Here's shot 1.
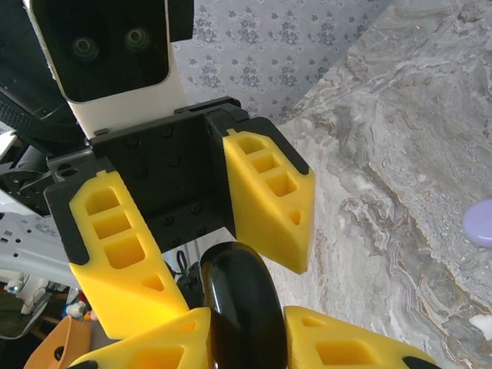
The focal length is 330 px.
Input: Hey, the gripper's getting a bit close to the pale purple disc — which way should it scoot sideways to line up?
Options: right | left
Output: right
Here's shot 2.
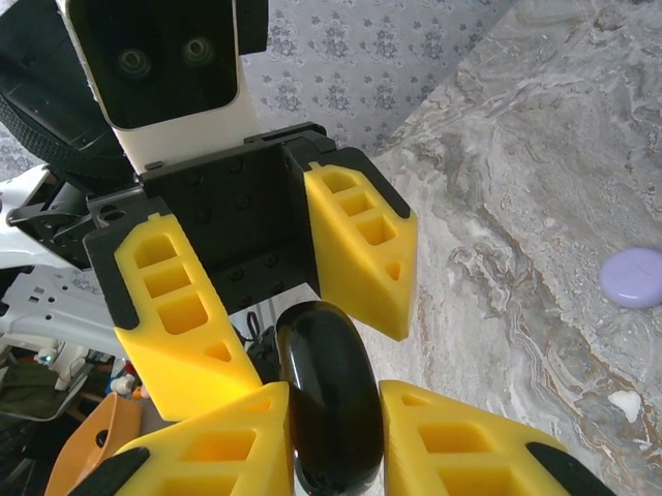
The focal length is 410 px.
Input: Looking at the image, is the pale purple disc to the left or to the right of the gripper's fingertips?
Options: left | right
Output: right
